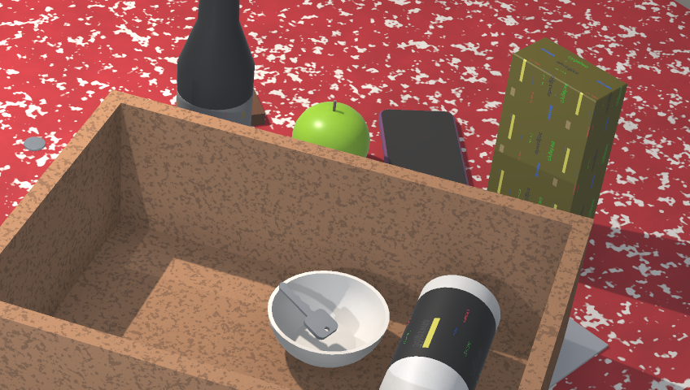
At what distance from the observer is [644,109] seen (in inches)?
56.78

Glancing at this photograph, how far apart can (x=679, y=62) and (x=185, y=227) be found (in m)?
0.567

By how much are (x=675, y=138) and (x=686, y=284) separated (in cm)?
20.7

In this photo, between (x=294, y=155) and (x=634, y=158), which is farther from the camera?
(x=634, y=158)

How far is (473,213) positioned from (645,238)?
234 mm

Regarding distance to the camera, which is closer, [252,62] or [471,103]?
[252,62]

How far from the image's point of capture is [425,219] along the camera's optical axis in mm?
1138

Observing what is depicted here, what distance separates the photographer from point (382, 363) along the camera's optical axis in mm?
1136

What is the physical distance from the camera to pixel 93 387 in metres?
0.983

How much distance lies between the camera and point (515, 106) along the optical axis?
1.197m

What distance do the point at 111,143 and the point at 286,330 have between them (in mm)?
197

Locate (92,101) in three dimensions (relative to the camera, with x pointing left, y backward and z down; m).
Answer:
(0.227, -1.370, -0.084)

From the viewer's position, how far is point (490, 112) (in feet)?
4.640

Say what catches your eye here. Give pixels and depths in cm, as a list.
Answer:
- bowl (342, 305): 116.3 cm
- key (312, 318): 112.7 cm

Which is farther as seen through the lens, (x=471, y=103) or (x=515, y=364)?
(x=471, y=103)

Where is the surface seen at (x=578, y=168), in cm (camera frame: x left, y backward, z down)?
(-18.0, -117.4, -2.0)

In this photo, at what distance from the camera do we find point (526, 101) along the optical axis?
1186 mm

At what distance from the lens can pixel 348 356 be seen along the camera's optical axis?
109.5 centimetres
